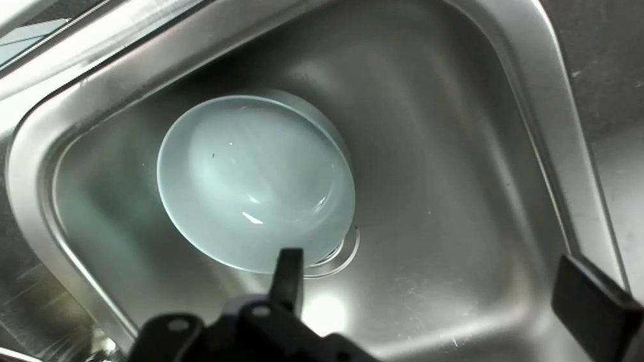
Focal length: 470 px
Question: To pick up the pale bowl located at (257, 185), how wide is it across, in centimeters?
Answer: Probably around 18.1cm.

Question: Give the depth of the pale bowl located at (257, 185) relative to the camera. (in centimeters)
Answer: It's roughly 47.7cm from the lens.

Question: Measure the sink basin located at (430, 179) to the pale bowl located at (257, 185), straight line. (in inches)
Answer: They're about 6.8in apart.

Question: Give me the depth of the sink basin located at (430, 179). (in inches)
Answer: About 18.1in from the camera.

